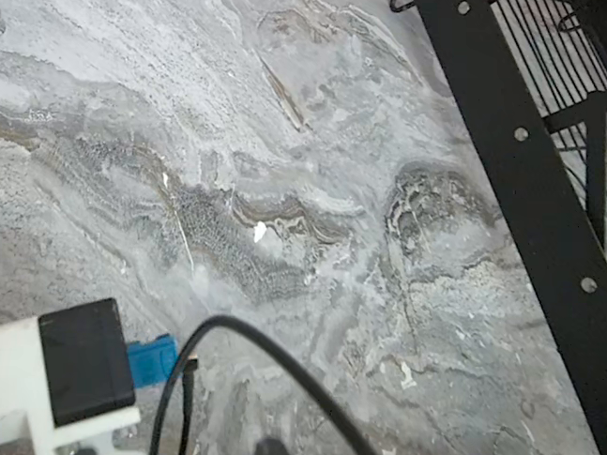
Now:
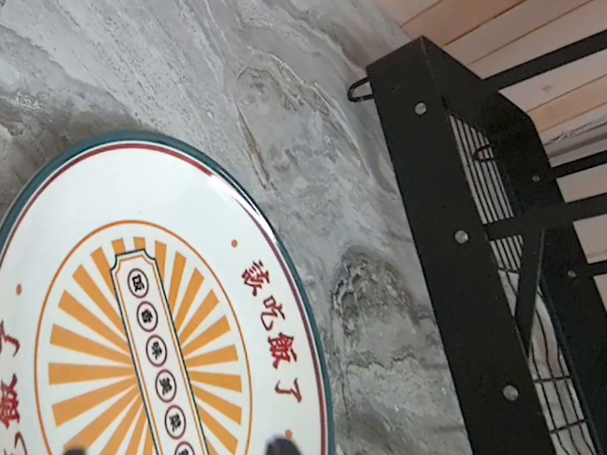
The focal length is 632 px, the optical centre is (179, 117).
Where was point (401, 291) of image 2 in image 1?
[469, 196]
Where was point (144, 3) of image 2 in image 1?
out of view
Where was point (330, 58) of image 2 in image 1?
out of view
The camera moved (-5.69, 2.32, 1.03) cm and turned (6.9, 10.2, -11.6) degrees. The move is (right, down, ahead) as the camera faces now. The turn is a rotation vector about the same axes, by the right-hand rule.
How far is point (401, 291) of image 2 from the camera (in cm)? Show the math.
In image 1: (469, 196)
Lens distortion: small, but non-square pixels can throw off triangulation
Depth ≈ 47.0 cm
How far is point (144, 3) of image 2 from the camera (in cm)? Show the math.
In image 1: out of view, so can't triangulate
Depth ≈ 37.5 cm
